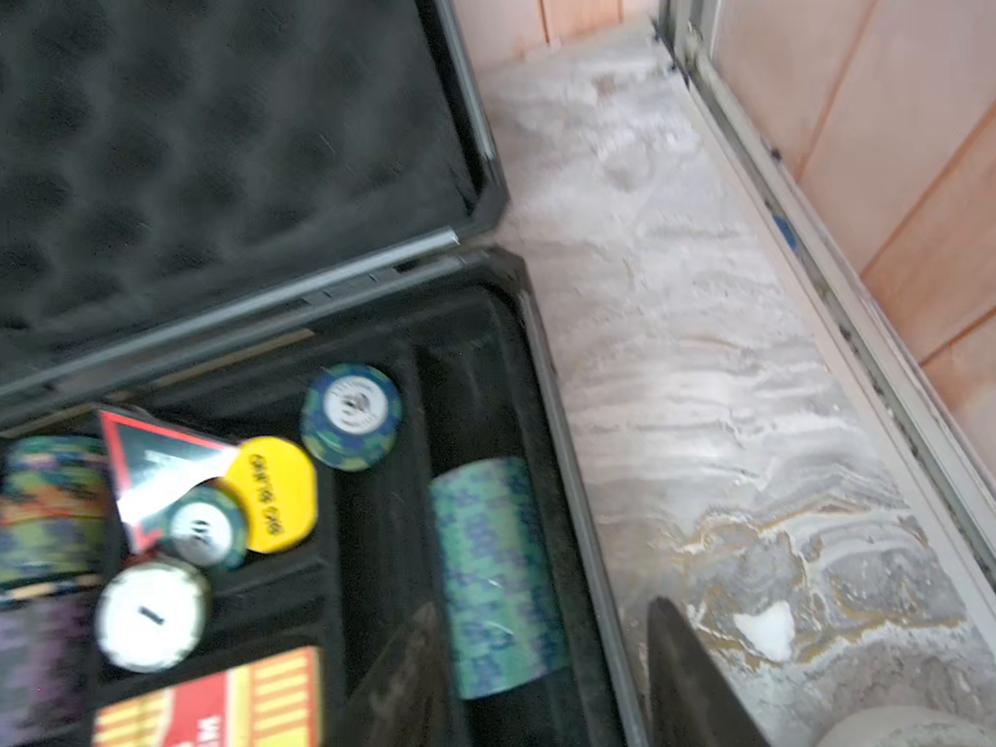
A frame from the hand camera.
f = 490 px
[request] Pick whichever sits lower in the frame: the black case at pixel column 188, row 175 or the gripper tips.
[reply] the gripper tips
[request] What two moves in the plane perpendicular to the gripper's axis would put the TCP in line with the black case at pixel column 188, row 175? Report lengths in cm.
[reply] left: 16.6 centimetres / up: 5.4 centimetres
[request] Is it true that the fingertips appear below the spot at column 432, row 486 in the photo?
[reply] yes
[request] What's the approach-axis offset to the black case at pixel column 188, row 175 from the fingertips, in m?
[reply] 0.171 metres
